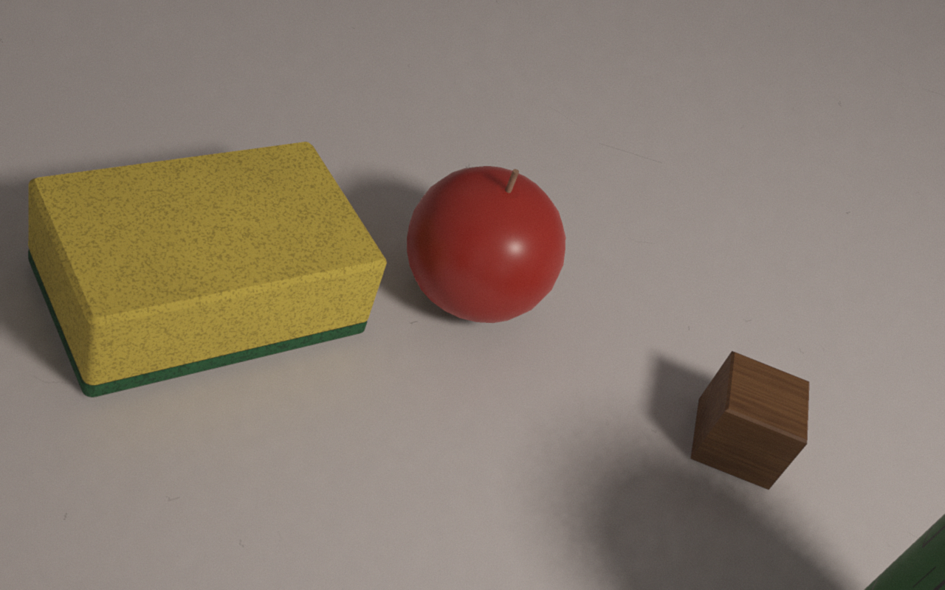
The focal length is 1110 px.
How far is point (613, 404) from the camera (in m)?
0.453
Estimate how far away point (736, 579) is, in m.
0.410
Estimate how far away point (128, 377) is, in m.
0.386
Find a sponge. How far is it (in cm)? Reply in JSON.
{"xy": [198, 262], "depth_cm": 38.7}
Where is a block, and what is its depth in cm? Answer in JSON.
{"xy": [751, 420], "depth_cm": 42.2}
